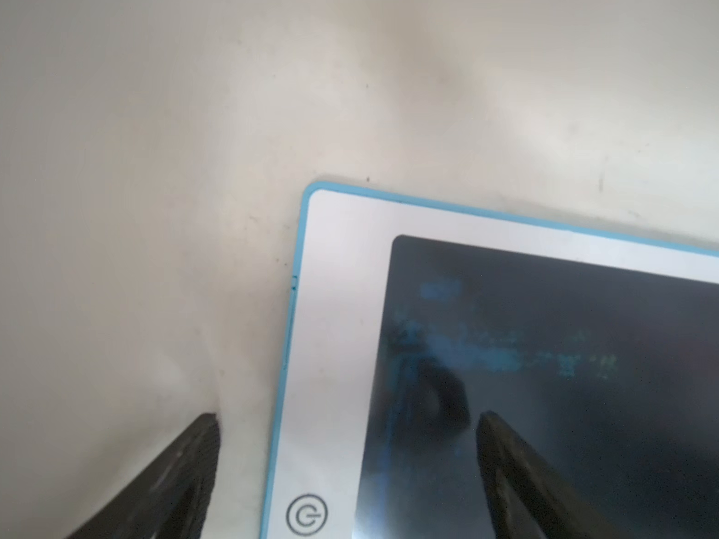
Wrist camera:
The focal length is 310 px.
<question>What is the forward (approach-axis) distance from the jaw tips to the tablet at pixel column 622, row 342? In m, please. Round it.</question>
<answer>Approximately 0.02 metres</answer>
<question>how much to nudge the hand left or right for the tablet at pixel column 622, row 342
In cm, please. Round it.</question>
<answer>9 centimetres to the right</answer>
